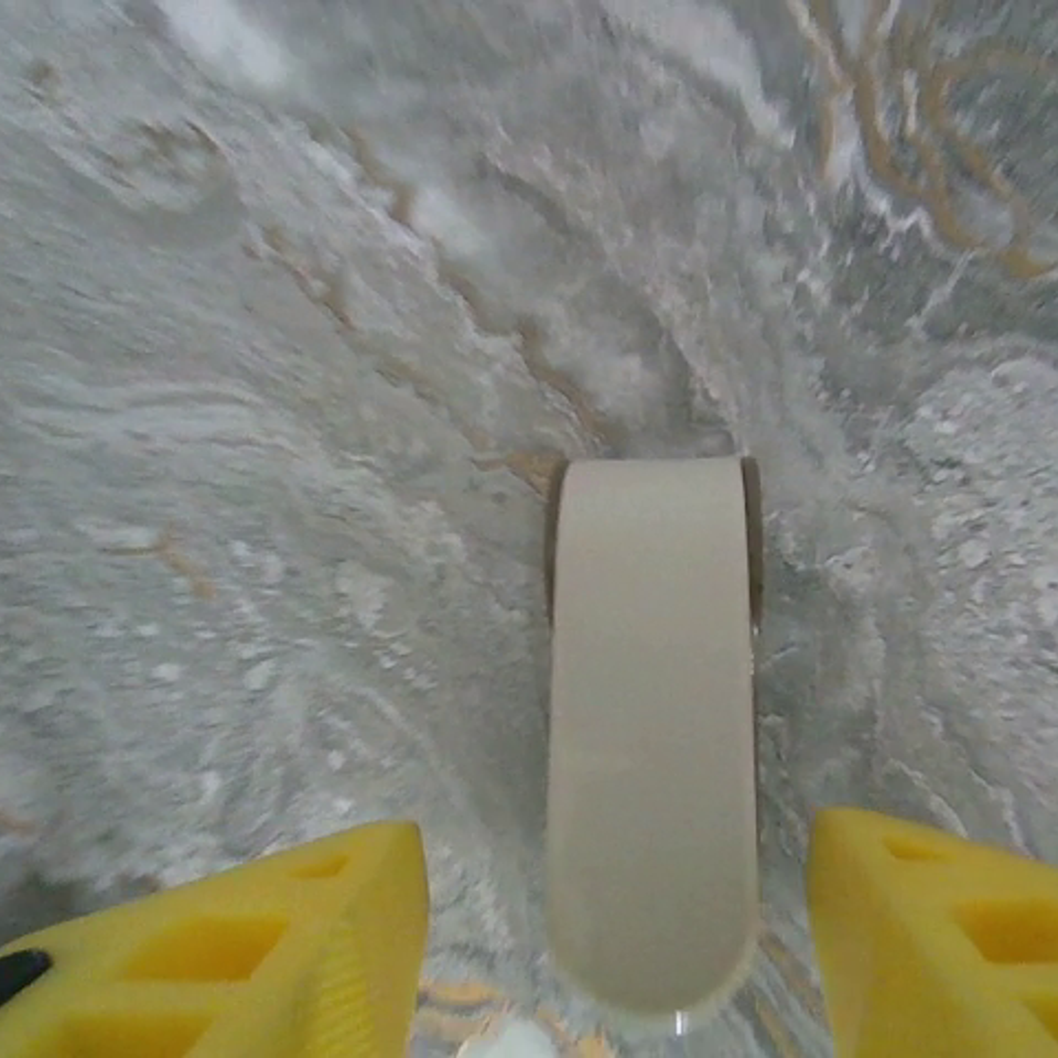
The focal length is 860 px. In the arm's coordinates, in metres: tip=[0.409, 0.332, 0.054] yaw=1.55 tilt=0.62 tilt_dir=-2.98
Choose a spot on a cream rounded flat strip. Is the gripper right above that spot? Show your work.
Cream rounded flat strip: at (649, 662)
Going straight down, the gripper lands at: (616, 855)
Gap right in the image ≈ 0.004 m
Gap up in the image ≈ 0.020 m
Image right, in the arm's axes = (cos(yaw), sin(yaw)) = (cos(1.55), sin(1.55)) = (0.021, 1.000)
Image up, in the arm's axes = (-sin(yaw), cos(yaw)) = (-1.000, 0.021)
Move = gap right × image right + gap up × image up = 0.004 × (0.021, 1.000) + 0.020 × (-1.000, 0.021) = (-0.020, 0.004) m
Goal = tip + move = (0.409, 0.332) + (-0.020, 0.004) = (0.389, 0.336) m
Distance to move = √((-0.020)² + 0.004²) = 0.02040 m
Lined up (within 0.02 m)? 0.02040 ≥ 0.02, so no
